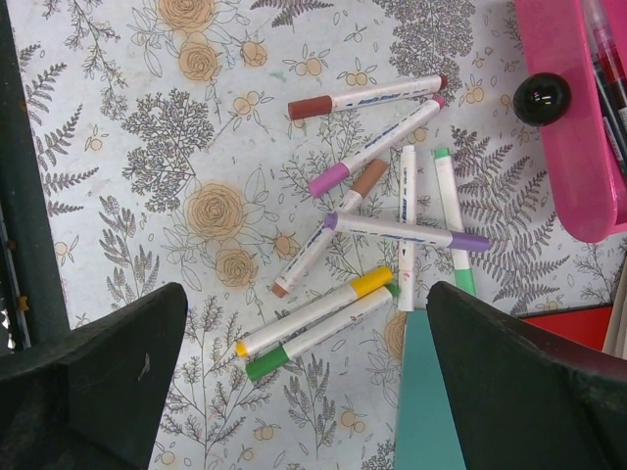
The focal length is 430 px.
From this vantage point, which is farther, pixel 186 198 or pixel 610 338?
pixel 610 338

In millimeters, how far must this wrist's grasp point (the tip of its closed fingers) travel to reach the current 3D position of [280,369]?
173

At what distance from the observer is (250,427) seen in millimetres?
298

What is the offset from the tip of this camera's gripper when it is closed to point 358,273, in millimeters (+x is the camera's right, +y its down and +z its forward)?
(35, 9, 166)

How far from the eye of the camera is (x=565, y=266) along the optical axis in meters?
0.348

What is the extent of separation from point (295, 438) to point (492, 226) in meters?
0.220

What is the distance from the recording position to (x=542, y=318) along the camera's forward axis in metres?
0.332

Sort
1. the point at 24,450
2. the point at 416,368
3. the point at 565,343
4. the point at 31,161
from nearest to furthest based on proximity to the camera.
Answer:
1. the point at 24,450
2. the point at 565,343
3. the point at 31,161
4. the point at 416,368

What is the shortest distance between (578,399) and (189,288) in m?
0.259

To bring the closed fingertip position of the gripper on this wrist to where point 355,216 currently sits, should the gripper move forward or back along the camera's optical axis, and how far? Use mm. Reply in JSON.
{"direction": "forward", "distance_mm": 145}

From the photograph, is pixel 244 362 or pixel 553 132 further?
pixel 244 362

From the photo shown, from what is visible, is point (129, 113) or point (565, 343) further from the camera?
point (129, 113)

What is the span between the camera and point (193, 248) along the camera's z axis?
0.293 m

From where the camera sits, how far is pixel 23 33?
27.5 centimetres

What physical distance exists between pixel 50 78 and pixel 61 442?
11.00 inches

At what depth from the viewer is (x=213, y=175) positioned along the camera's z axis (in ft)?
0.972

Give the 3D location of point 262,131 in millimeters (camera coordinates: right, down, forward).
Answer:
(-37, -74, 303)

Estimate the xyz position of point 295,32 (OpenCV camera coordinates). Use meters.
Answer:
(-0.013, -0.147, 0.309)

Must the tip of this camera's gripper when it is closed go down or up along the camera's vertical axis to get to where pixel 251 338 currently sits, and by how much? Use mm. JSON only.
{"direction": "down", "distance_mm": 51}

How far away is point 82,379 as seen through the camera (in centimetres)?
8.1

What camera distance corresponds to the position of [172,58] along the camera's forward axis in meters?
0.293

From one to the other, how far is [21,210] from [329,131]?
0.711 feet

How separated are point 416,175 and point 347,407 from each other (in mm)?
181

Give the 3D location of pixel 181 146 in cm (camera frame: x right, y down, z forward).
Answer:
(-9.1, -6.1, 29.3)

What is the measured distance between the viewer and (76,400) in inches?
3.12

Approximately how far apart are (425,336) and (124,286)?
0.219 meters

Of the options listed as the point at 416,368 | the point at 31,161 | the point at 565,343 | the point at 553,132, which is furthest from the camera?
the point at 416,368
